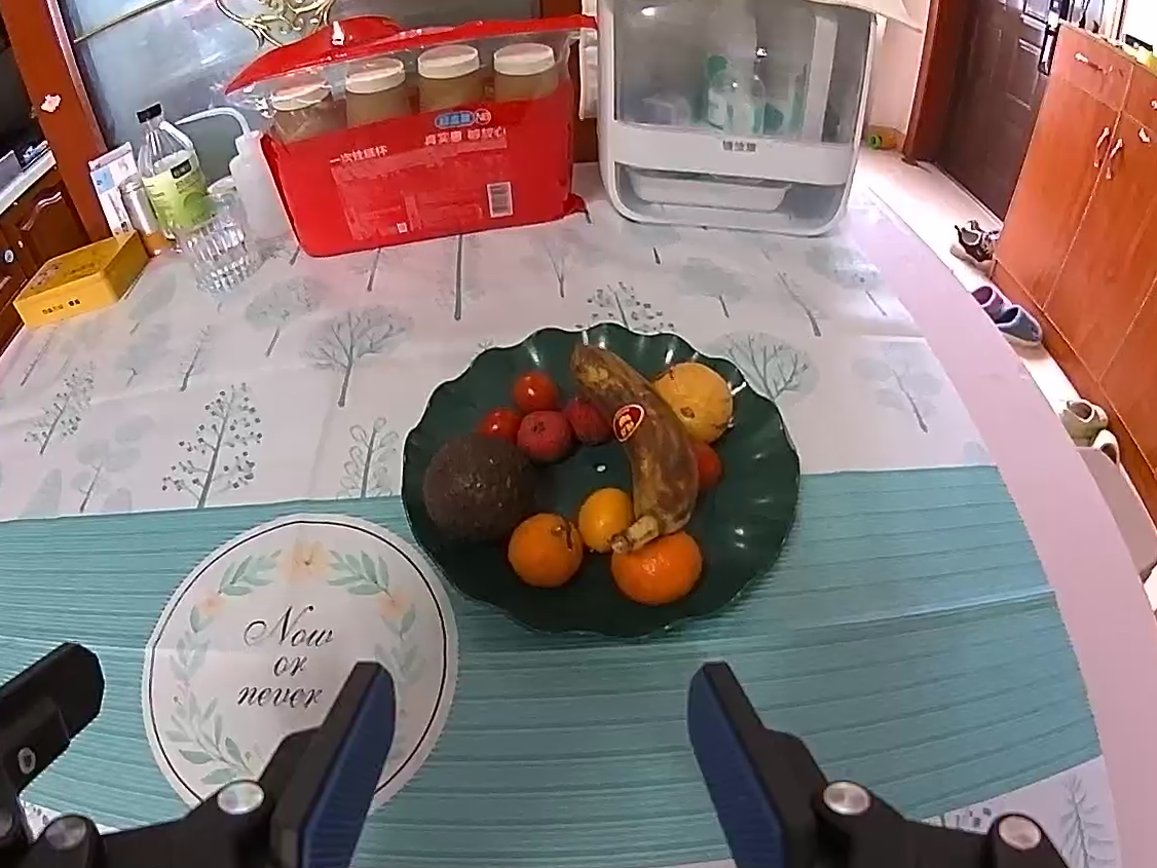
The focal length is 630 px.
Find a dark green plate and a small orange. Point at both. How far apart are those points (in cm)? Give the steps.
Dark green plate: pixel (741, 524), depth ≈ 35.0 cm
Small orange: pixel (547, 548), depth ≈ 32.8 cm
Difference in the image plane ≈ 11.3 cm
Depth difference = 35.0 − 32.8 = 2.2 cm
Straight-line distance = √(difference in the image plane² + depth difference²) = √(11.3² + 2.2²) = 11.5 cm
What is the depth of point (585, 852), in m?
0.268
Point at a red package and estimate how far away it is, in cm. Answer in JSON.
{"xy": [484, 162], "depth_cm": 52.1}
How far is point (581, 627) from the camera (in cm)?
31.5
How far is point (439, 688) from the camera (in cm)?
32.2
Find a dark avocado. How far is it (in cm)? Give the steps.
Pixel: (478, 478)
Edges: (424, 479), (534, 496)
Apparent size = √((534 − 424)² + (496 − 479)²) = 111 px
True size ≈ 6.1 cm
Distance from the camera = focal length × true size ÷ apparent size = 630 × 6.1 ÷ 111 = 34.6 cm
